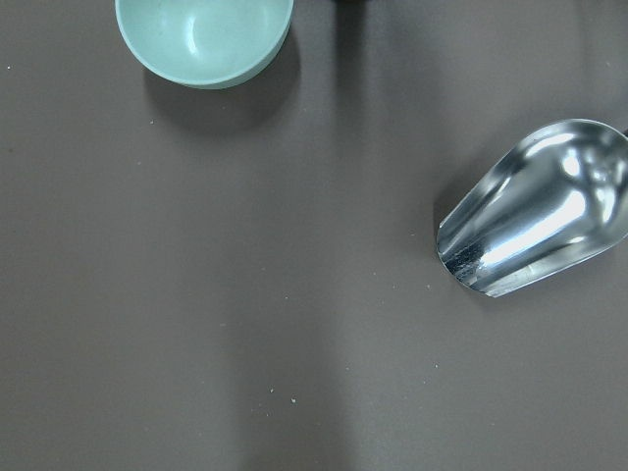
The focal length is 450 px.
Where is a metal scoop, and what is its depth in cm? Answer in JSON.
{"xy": [548, 208], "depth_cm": 33.4}
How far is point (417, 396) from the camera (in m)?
0.360
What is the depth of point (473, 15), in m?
0.369
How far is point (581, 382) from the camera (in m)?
0.349
